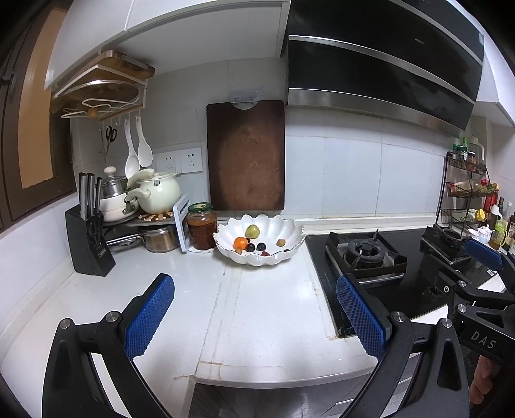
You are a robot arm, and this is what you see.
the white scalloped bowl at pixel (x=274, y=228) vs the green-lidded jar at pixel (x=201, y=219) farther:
white scalloped bowl
